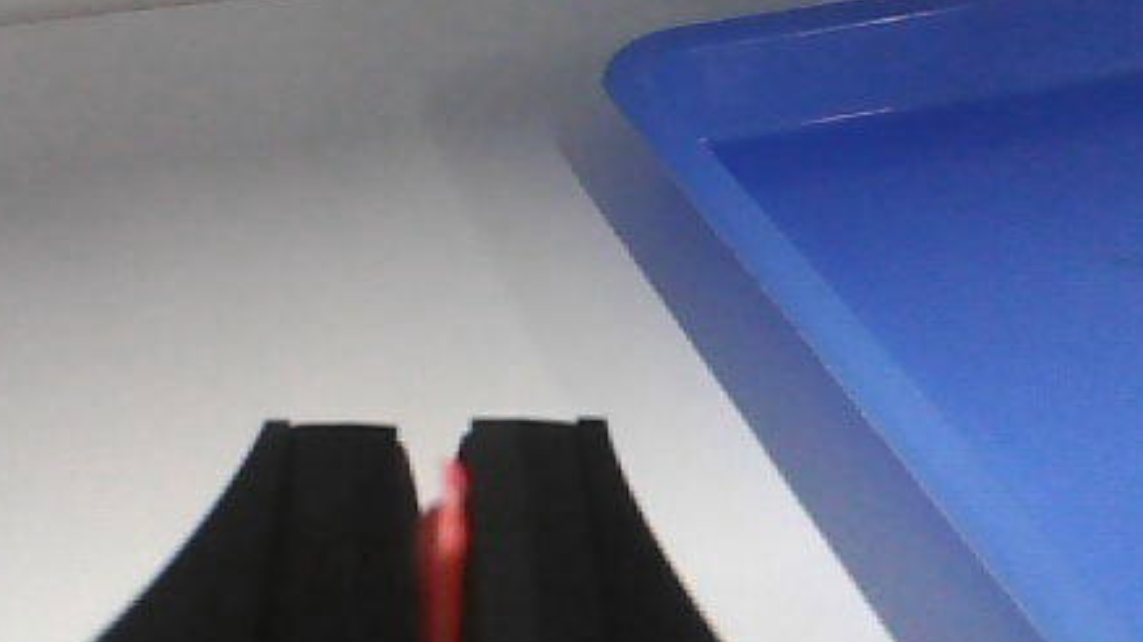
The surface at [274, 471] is 12.7 centimetres above the shelf.
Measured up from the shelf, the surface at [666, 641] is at 13.1 centimetres.
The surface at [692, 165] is 3.3 centimetres above the shelf.
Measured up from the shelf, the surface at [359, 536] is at 12.9 centimetres.
